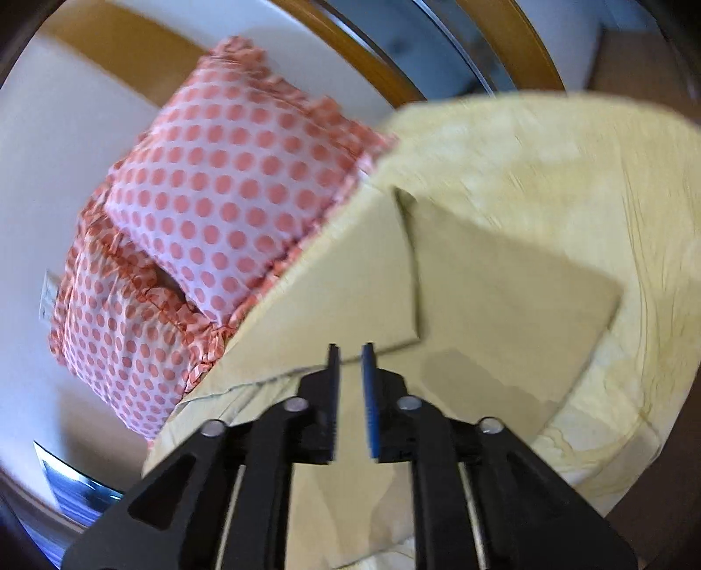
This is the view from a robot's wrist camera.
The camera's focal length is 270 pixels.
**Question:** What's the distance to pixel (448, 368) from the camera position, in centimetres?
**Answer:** 13.9

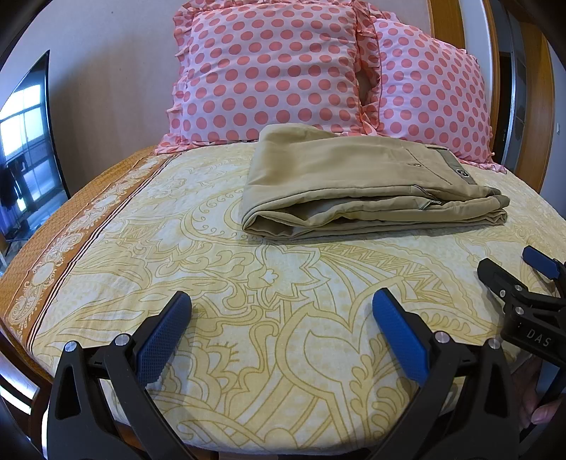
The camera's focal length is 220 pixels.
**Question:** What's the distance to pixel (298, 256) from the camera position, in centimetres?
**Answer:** 14.8

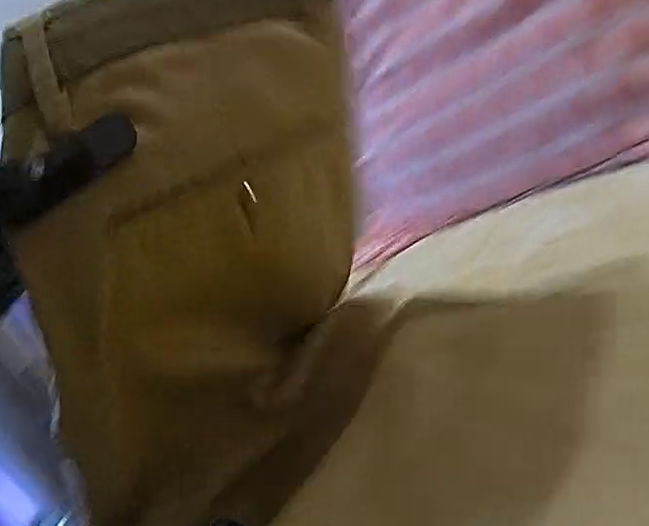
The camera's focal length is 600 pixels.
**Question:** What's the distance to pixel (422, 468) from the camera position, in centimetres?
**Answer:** 25.9

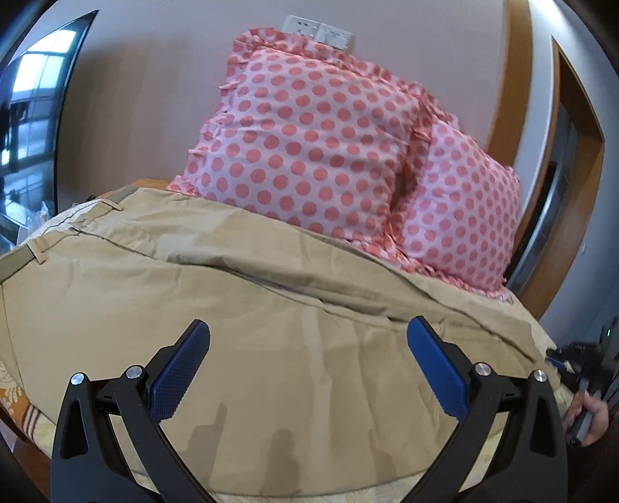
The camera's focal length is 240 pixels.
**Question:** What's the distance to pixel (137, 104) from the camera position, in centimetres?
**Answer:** 44.0

